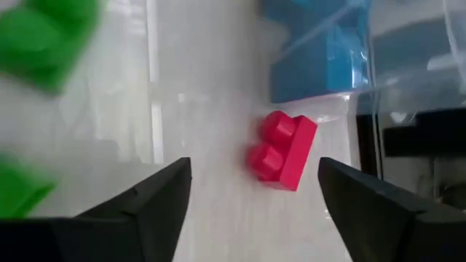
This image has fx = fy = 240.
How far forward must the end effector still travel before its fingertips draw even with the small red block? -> About 7.8cm
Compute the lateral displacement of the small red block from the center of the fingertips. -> Right by 3.0cm
